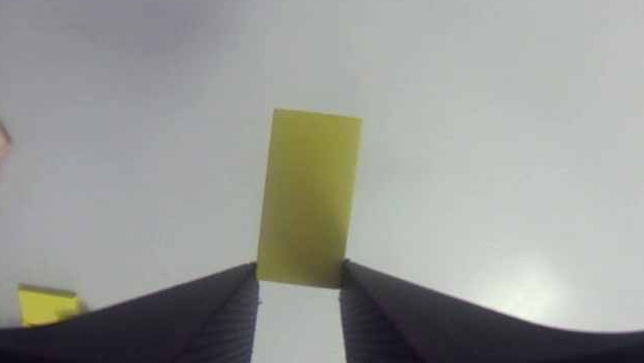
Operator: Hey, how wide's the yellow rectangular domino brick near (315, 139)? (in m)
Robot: Roughly 0.024 m
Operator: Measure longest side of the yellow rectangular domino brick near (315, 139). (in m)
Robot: Roughly 0.047 m
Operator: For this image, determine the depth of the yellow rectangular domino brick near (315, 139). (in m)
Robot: Roughly 0.125 m
